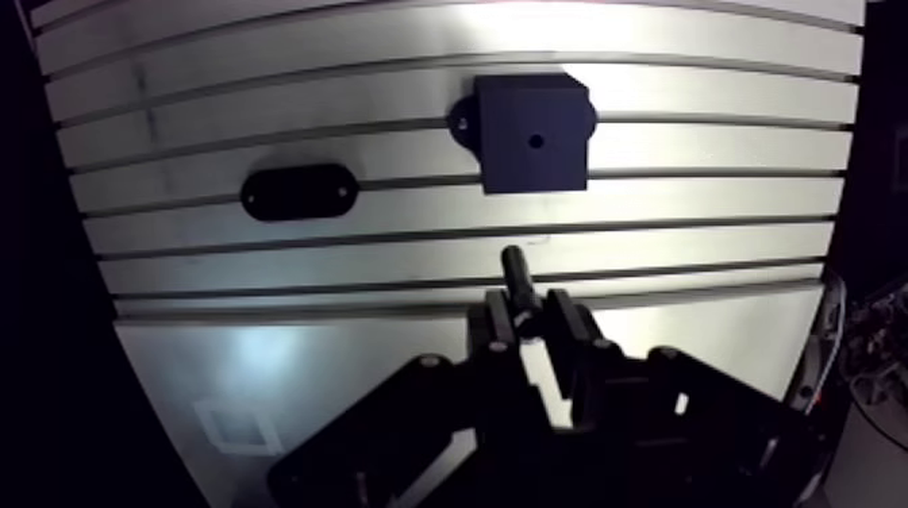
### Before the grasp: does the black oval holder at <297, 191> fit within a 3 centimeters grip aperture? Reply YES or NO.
NO

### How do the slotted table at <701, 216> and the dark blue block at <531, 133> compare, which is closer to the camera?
the dark blue block

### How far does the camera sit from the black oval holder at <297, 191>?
42.0 centimeters

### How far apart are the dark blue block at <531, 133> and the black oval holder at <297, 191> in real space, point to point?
19.9 centimeters

